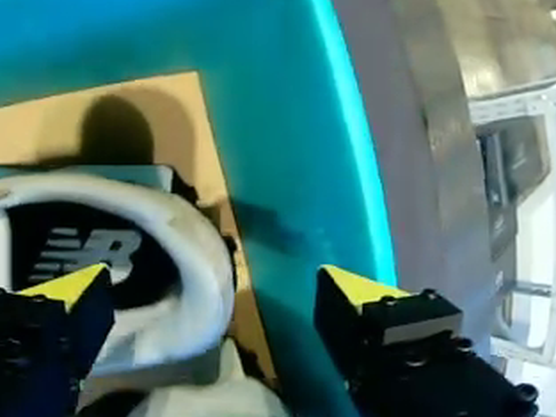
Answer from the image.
For this image, determine the depth of pixel 263,361. (in inches)
Answer: 11 in
Tell me how far into the scene pixel 322,316 sits, measured from the camera. (in inches)
Answer: 4 in
Need the camera-distance difference: pixel 455,23 minus pixel 265,80. (in inches)
Answer: 57 in
